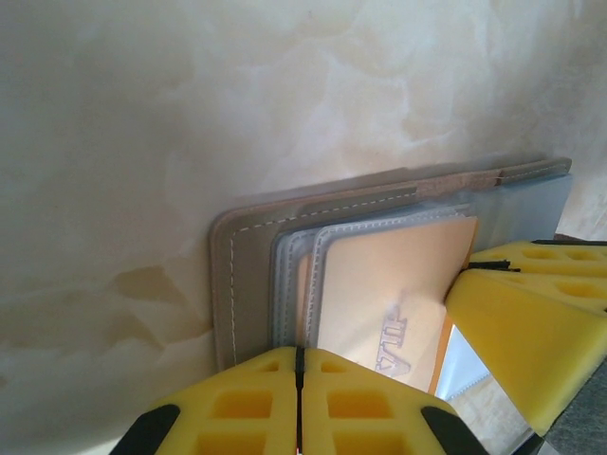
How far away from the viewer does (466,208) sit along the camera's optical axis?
4.39 inches

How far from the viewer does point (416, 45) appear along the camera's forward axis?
3.45 inches

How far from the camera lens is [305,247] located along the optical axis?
0.269 feet

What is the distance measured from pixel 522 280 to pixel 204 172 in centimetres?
8.9

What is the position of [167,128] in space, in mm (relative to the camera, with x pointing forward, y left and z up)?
(62, 22, 17)

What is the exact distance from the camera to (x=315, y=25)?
2.78 inches

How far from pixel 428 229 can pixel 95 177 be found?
0.079m

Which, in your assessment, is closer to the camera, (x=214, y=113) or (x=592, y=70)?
(x=214, y=113)

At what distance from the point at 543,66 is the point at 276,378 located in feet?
0.437

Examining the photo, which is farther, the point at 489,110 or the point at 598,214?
the point at 598,214

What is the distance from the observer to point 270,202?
0.264 feet

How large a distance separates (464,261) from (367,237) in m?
0.045

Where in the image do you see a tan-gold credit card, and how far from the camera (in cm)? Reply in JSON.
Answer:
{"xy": [398, 276], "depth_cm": 10.0}

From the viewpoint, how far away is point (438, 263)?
4.26 inches

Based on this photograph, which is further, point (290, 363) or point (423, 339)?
point (423, 339)

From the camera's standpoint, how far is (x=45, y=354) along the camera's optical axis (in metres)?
0.065

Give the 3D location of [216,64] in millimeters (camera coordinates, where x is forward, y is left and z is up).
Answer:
(63, 14, 28)

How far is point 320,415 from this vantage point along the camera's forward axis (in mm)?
60
